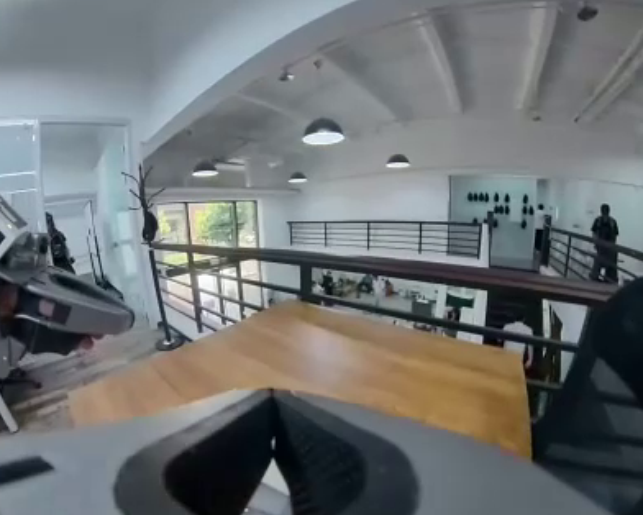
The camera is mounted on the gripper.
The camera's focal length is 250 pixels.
Any idea how far the spot at pixel x=299, y=130 is from the spot at pixel x=407, y=72 (m)? Reply in plain English.
Answer: The spot at pixel x=299, y=130 and the spot at pixel x=407, y=72 sit about 2.88 metres from each other.
distance camera the spot at pixel x=407, y=72
Report lengths in m. Reply in plain English.
Answer: The camera depth at the spot at pixel x=407, y=72 is 3.74 metres.
Tell me the distance between the spot at pixel x=371, y=241 and the spot at pixel x=450, y=245. Report lengths in m. Reply in plain English.
Answer: Taking depth into account, the spot at pixel x=371, y=241 and the spot at pixel x=450, y=245 are 2.04 metres apart.
How far are the spot at pixel x=474, y=258 and the spot at pixel x=169, y=215 from each other (m)? Reply in plain English.
Answer: The actual distance between the spot at pixel x=474, y=258 and the spot at pixel x=169, y=215 is close to 7.65 metres.
